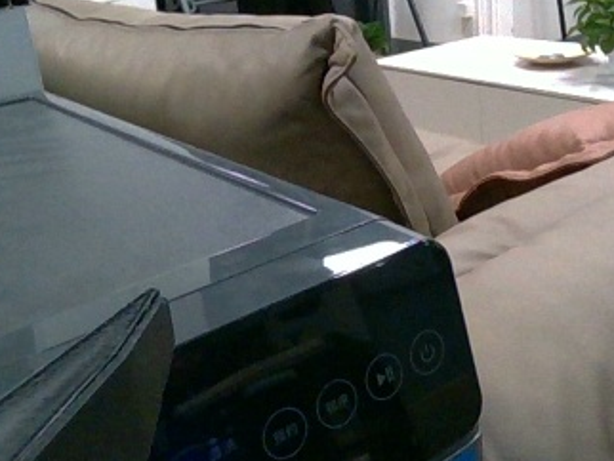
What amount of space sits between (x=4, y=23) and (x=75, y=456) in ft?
2.45

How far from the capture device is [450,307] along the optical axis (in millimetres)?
317

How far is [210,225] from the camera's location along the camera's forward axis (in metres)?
0.36

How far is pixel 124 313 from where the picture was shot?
0.10 metres

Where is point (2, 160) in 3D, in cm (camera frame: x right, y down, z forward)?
(-20.4, -4.8, 54.0)

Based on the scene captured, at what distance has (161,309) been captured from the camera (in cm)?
10.2

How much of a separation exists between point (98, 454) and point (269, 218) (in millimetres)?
270

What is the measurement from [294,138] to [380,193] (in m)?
0.10

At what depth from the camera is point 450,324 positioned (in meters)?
0.32

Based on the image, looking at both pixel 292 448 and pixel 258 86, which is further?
pixel 258 86

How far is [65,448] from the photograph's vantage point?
8.0 centimetres

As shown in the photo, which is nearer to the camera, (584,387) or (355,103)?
(584,387)

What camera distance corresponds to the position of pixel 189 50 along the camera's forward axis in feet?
2.69

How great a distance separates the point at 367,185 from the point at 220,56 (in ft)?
0.68

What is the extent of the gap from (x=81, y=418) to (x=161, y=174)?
15.23 inches

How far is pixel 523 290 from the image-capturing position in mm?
521

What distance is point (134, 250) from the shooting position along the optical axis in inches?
13.61

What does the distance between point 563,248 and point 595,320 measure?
95 mm

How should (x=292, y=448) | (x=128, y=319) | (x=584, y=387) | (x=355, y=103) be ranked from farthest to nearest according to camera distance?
(x=355, y=103), (x=584, y=387), (x=292, y=448), (x=128, y=319)

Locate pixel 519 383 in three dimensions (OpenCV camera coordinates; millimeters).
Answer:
(123, 89, 437)

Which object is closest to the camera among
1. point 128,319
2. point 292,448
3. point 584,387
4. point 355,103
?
point 128,319

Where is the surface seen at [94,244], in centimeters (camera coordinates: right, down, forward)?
(-9.6, 0.6, 36.1)

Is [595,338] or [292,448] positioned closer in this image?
[292,448]
